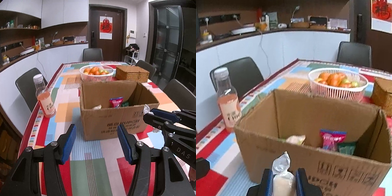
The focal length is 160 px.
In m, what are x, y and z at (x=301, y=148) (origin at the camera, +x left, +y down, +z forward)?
(-0.010, 0.061, 0.184)

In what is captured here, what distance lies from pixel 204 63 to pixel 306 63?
755 mm

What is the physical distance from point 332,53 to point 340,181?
6.390 feet

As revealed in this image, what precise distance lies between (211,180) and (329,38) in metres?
1.97

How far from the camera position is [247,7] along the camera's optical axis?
1.90 meters

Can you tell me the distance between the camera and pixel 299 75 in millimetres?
917

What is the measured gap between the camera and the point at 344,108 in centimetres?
29.8

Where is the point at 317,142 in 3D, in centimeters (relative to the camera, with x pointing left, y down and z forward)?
(-5.7, 10.3, 35.7)

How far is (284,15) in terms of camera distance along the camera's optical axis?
218.5 centimetres

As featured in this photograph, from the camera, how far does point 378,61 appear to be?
2192mm

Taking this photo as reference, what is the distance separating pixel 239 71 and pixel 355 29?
1.88 meters

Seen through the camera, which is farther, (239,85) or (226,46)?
(226,46)

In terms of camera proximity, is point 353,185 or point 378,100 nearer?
point 353,185

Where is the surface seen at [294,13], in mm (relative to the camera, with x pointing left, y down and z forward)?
(-27, -1298, 2123)

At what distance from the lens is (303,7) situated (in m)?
2.04

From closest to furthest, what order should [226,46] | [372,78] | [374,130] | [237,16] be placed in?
[374,130]
[372,78]
[226,46]
[237,16]

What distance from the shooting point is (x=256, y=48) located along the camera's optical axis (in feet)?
5.14

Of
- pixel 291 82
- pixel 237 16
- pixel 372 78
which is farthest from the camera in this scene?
pixel 237 16

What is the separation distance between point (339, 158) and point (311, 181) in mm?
73

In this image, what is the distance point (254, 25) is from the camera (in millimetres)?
1753

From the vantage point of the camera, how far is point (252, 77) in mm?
1029

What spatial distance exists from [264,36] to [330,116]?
1.59 metres
